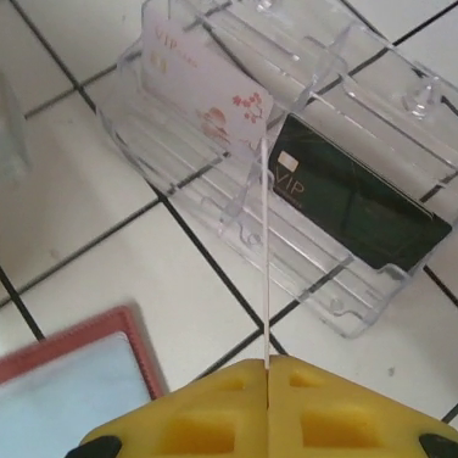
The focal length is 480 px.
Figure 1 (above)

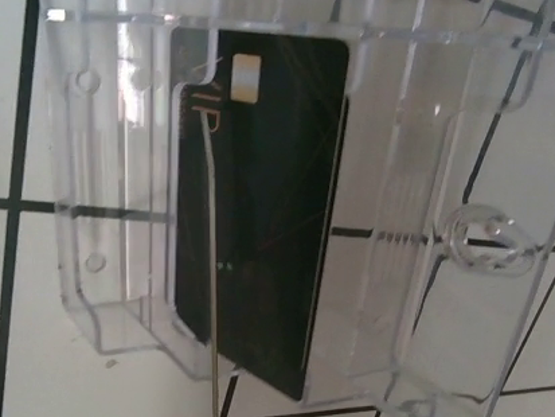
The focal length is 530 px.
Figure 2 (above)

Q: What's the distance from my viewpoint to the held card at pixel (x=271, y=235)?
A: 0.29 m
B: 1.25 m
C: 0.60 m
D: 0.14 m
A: D
